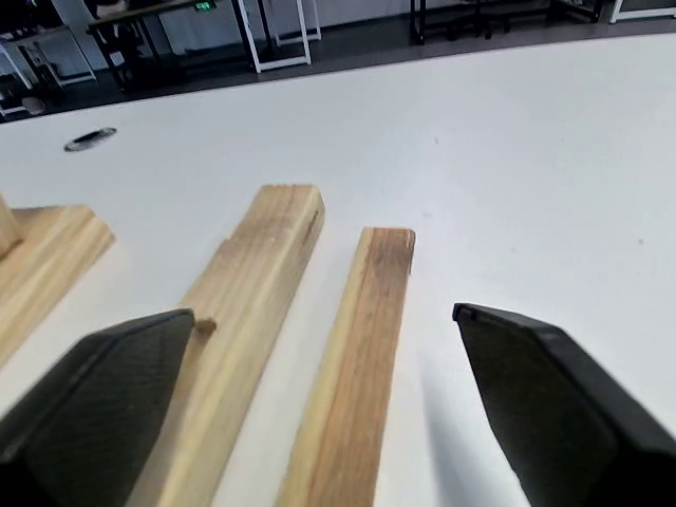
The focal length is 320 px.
pixel [523, 321] observed depth:
72mm
depth difference (pixel [418, 322] farther than pixel [438, 487]):
38mm
camera-to-pixel [279, 427] distance:
110mm
dist pixel [506, 189] to pixel [523, 321]:
131mm
pixel [216, 393] z distance from camera:
99mm
